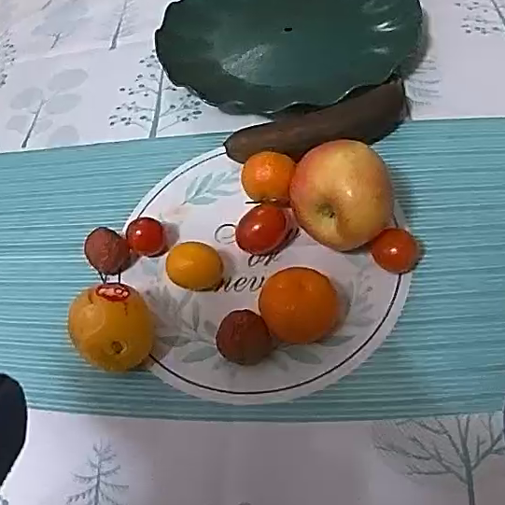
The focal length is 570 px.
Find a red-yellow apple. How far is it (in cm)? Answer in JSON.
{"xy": [343, 195], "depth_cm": 32.5}
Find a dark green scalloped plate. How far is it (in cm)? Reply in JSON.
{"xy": [292, 36], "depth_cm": 50.5}
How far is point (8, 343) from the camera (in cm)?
36.6
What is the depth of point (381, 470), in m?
0.285
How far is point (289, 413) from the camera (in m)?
0.314
